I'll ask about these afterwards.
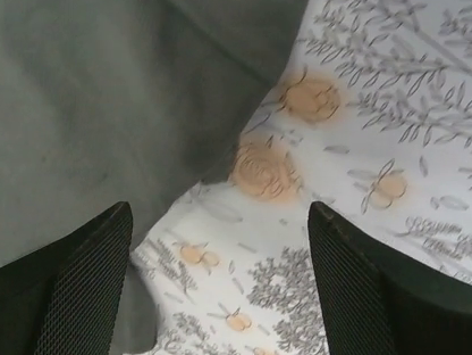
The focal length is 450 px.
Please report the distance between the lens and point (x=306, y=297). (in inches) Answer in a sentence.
The scene depth at point (x=306, y=297) is 8.5 in.
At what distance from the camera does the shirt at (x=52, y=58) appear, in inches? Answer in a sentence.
In this image, the depth of the shirt at (x=52, y=58) is roughly 6.6 in.
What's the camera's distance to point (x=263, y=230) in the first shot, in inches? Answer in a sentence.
The range from the camera to point (x=263, y=230) in the first shot is 8.0 in.
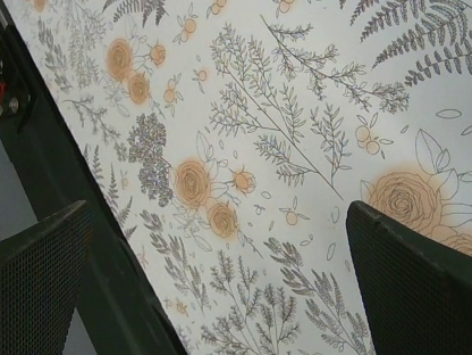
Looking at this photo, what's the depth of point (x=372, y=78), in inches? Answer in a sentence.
Point (x=372, y=78) is at a depth of 10.4 in.
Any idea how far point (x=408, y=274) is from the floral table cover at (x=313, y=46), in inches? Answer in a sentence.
Point (x=408, y=274) and the floral table cover at (x=313, y=46) sit about 8.3 in from each other.
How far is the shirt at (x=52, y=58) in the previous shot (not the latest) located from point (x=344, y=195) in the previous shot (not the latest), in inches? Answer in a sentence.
Going straight from the shirt at (x=52, y=58) in the previous shot (not the latest) to point (x=344, y=195) in the previous shot (not the latest) covers 5.0 in.
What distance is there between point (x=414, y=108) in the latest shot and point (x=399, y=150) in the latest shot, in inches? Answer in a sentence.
A string stretched from point (x=414, y=108) in the latest shot to point (x=399, y=150) in the latest shot would measure 1.0 in.
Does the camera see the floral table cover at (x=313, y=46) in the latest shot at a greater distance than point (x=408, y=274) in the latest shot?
Yes
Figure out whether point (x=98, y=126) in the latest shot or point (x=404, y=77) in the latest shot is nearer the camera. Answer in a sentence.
Of point (x=404, y=77) in the latest shot and point (x=98, y=126) in the latest shot, the one in front from the camera's view is point (x=404, y=77) in the latest shot.
